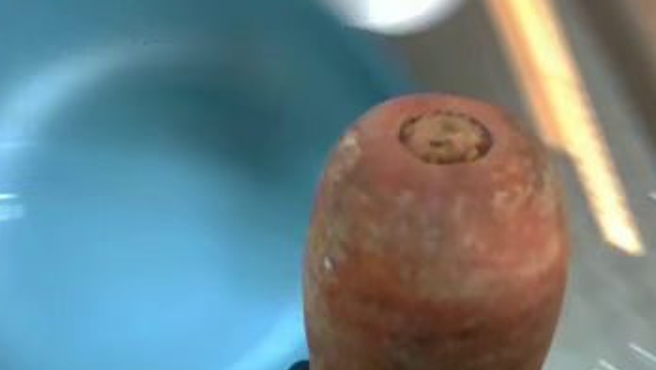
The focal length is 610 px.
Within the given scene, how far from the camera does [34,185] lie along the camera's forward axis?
0.823 ft

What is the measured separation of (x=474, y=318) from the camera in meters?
0.062

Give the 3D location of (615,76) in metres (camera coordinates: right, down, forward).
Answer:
(0.116, -0.044, 0.233)

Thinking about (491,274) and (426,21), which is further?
(426,21)

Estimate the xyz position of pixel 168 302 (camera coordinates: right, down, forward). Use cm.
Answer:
(-6.0, 4.5, 24.5)

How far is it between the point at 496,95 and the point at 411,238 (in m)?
0.189

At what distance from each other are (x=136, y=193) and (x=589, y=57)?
0.187 metres

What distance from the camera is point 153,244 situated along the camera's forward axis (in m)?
0.247

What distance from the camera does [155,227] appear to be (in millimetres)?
247

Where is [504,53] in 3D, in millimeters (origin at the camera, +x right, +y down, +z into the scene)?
(71, -52, 238)

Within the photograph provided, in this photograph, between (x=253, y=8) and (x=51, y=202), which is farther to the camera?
(x=51, y=202)

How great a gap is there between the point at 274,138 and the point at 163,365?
0.317 feet

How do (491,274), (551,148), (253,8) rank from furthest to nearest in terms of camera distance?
1. (551,148)
2. (253,8)
3. (491,274)

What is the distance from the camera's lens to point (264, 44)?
223 mm

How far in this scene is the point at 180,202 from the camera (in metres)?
0.246

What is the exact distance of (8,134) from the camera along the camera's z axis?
247 millimetres

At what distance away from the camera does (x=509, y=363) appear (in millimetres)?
65

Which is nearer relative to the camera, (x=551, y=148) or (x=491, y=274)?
(x=491, y=274)

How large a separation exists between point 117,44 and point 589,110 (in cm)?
18.3

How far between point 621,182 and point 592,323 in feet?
0.188

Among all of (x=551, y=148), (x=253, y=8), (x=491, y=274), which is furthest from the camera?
(x=551, y=148)

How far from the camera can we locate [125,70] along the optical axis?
24.4 centimetres

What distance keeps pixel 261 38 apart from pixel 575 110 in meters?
0.124
